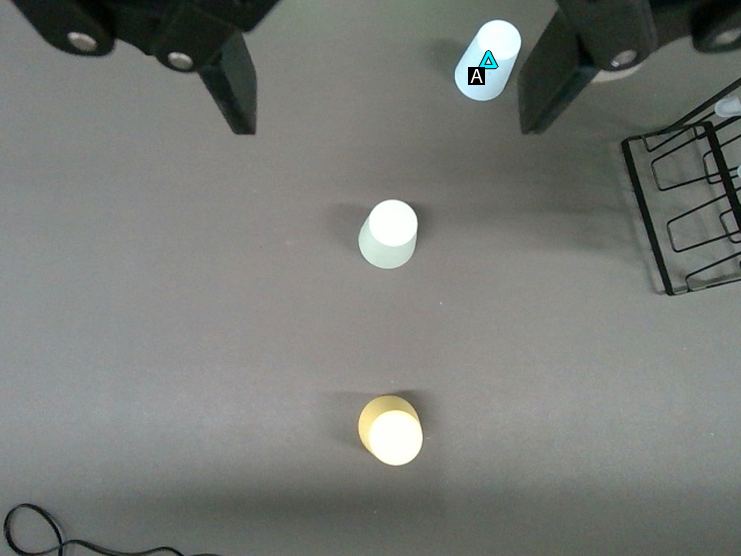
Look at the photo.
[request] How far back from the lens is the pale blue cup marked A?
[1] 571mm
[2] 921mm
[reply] 1
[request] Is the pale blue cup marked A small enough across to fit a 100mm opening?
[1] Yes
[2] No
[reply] 1
